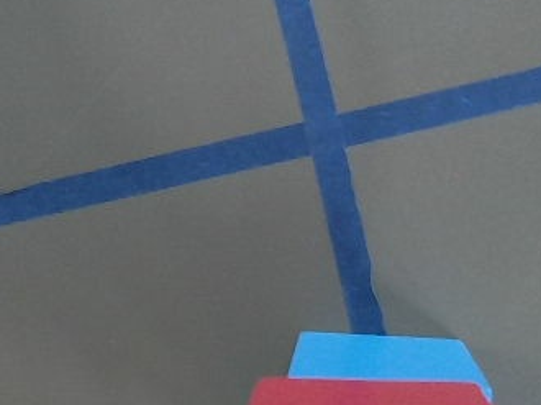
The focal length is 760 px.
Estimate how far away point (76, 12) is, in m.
0.225
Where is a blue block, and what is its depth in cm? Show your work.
Pixel: (327, 354)
Edge pixels: (295, 349), (480, 371)
Apparent size = √((480 − 295)² + (371 − 349)²) = 186 px
Real size ≈ 4.9 cm
Depth = focal length × real size / apparent size = 760 × 4.9 / 186 = 20.0 cm
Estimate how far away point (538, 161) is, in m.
0.221
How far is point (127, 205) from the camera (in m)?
0.228
